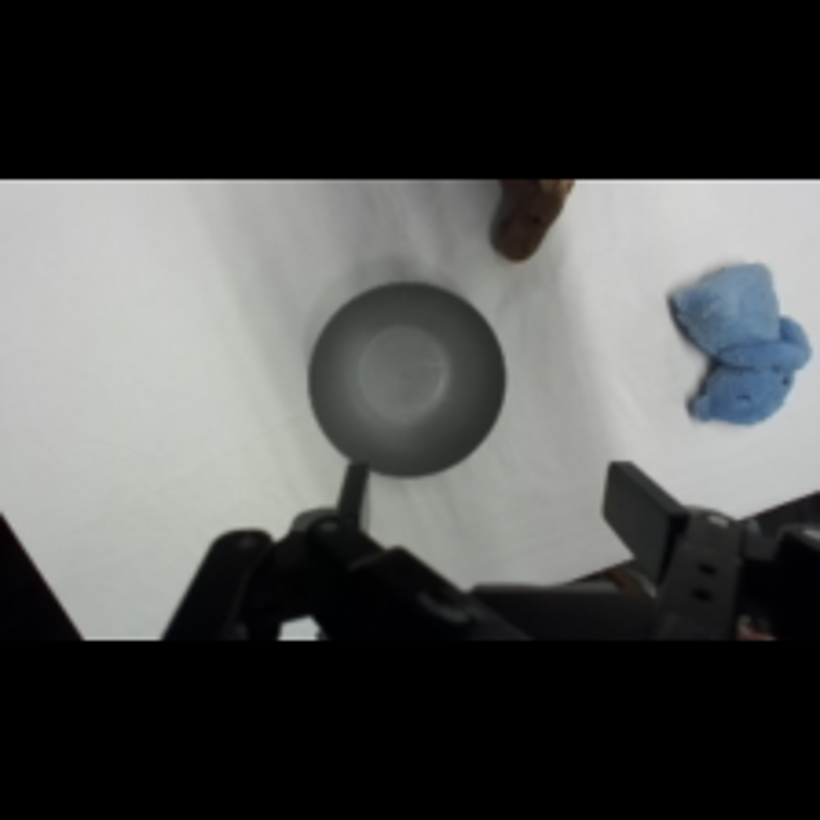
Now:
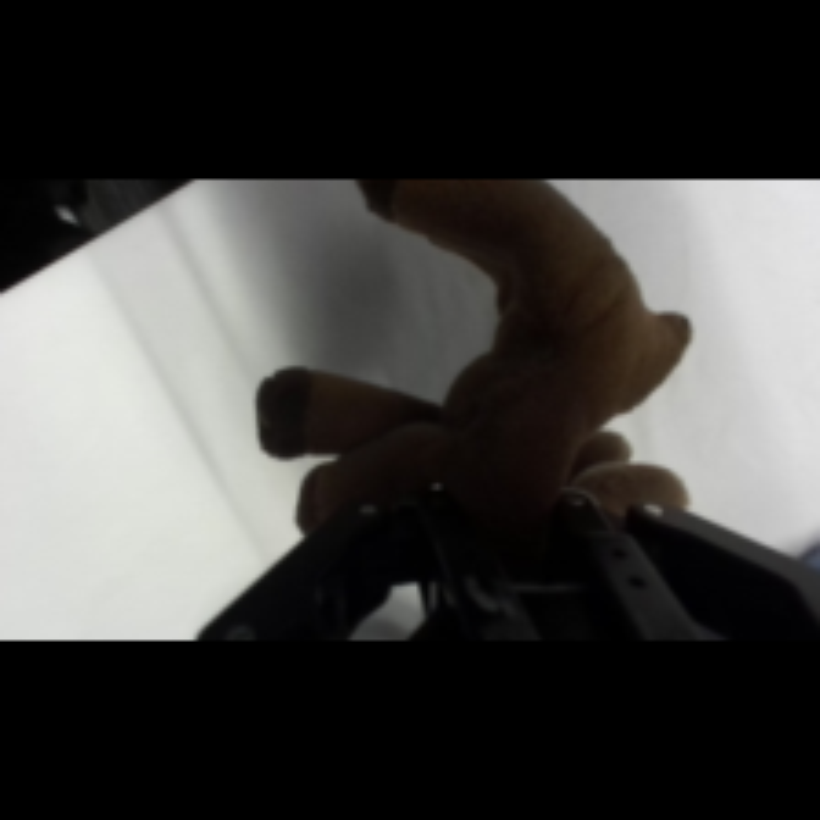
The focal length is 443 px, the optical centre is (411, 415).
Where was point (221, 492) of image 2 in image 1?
[344, 208]
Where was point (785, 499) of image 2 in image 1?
[680, 245]
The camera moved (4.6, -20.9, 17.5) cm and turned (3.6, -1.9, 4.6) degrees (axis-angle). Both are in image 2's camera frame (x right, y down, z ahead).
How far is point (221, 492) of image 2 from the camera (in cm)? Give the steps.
Same point in image 1: (344, 208)
Lens distortion: small
Without the rotation = (344, 208) rotated by (-3.6, 1.9, -4.6) degrees = (346, 247)
Disparity in y = 247 - 492 = -245 px
Pixels from centre = 247 - 415 = -168 px
Depth = (focal length · move down - pixels from centre · move ahead) / disparity = (443 · (-20.9) - (-168) · 17.5) / (-245) = (-9258.7 - (-2940)) / (-245) = -6318.7 / (-245) = 25.8 cm
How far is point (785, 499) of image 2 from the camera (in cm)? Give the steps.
Same point in image 1: (680, 245)
Lens distortion: small
Without the rotation = (680, 245) rotated by (-3.6, 1.9, -4.6) degrees = (680, 252)
Disparity in y = 252 - 499 = -247 px
Pixels from centre = 252 - 415 = -163 px
Depth = (focal length · move down - pixels from centre · move ahead) / disparity = (443 · (-20.9) - (-163) · 17.5) / (-247) = (-9258.7 - (-2852.5)) / (-247) = -6406.2 / (-247) = 25.9 cm
